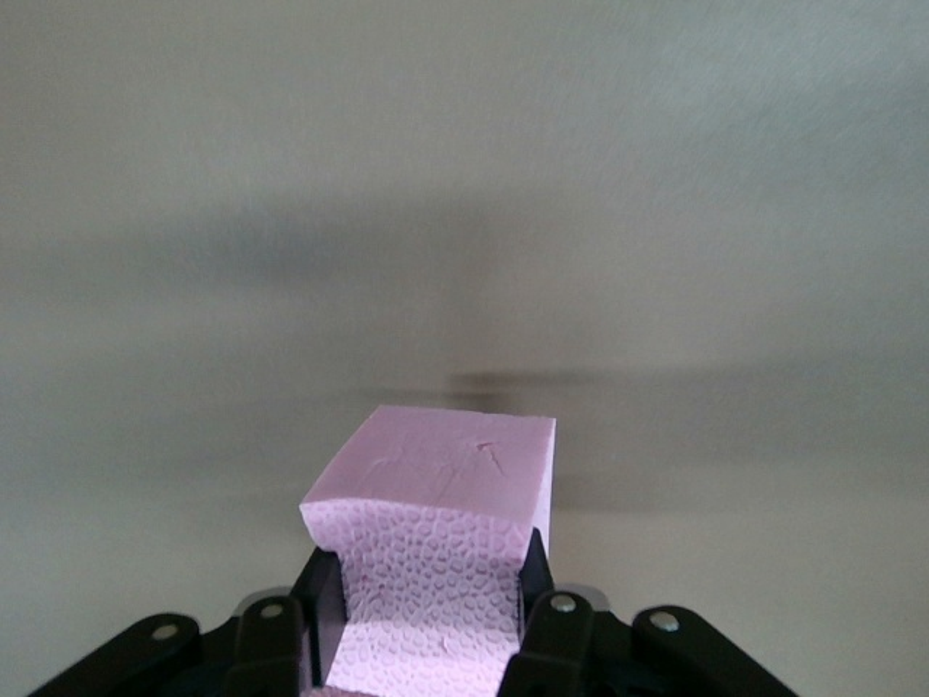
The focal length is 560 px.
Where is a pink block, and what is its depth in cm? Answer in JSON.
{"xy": [430, 501], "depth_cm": 13.3}
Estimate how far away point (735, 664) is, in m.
0.094
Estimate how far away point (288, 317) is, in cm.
22.3
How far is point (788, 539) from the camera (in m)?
0.226
